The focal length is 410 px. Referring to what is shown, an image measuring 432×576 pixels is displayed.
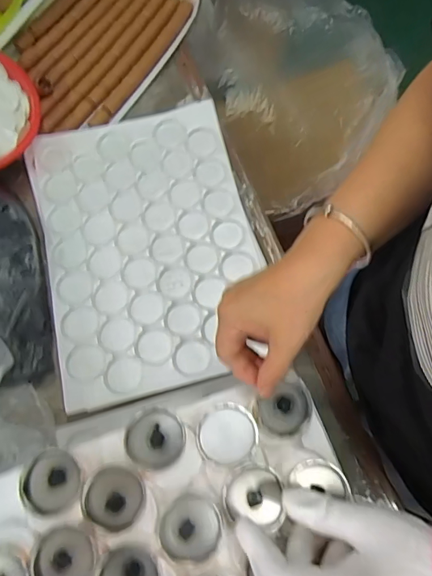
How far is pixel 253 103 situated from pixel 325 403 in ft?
2.034

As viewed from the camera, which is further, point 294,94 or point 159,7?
point 294,94

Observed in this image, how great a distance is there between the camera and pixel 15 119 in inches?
26.04

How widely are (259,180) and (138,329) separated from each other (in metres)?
0.484

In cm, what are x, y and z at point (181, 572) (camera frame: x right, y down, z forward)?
(-2.6, 20.9, 30.3)

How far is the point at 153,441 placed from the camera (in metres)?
0.335

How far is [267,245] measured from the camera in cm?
65.6

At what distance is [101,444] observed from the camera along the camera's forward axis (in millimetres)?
345

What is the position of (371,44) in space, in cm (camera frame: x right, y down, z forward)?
(36.9, -57.9, 97.9)

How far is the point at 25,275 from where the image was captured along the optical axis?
570 millimetres

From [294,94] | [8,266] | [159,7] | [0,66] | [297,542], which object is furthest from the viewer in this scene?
[294,94]

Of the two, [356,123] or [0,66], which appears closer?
[0,66]

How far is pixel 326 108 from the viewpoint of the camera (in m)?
0.884

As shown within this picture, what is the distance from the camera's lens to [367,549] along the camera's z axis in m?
0.242

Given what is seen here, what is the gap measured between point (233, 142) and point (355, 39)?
422 millimetres

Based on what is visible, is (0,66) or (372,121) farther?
(372,121)

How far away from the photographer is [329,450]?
340 millimetres

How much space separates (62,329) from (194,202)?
27.8cm

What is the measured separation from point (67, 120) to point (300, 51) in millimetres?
554

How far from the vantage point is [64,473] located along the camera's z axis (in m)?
0.327

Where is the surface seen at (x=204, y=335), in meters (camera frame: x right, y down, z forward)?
(-0.016, 0.066, 0.574)

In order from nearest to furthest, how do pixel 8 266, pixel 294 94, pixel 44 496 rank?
pixel 44 496 < pixel 8 266 < pixel 294 94

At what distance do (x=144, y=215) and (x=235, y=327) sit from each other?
38.5cm
